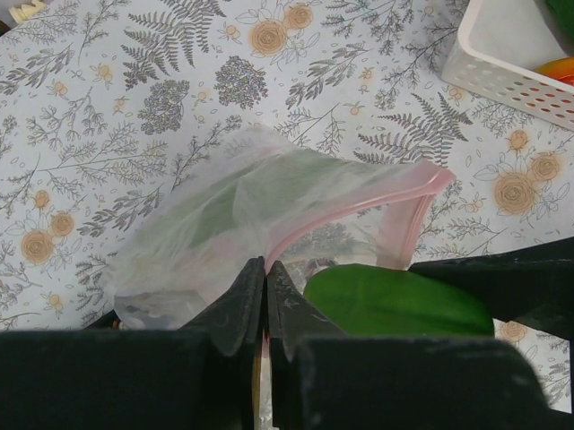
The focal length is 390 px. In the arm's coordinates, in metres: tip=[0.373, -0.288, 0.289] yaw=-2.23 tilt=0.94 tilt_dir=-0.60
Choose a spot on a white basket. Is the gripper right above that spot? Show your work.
White basket: pixel (510, 38)
Going straight down, the gripper lands at: (286, 251)
Error right in the picture ≈ 0.235 m
Error up in the picture ≈ 0.226 m
Picture right, in the arm's axes = (cos(yaw), sin(yaw)) = (cos(-2.23), sin(-2.23)) = (-0.612, -0.790)
Picture up, in the arm's axes = (-sin(yaw), cos(yaw)) = (0.790, -0.612)
Move = error right * picture right + error up * picture up = 0.235 * (-0.612, -0.790) + 0.226 * (0.790, -0.612) = (0.035, -0.324) m
New position = tip + move = (0.373, -0.288) + (0.035, -0.324) = (0.408, -0.612) m
Distance to move = sqrt(0.035^2 + (-0.324)^2) = 0.326 m
Lined up (within 0.02 m)? 0.326 >= 0.02, so no
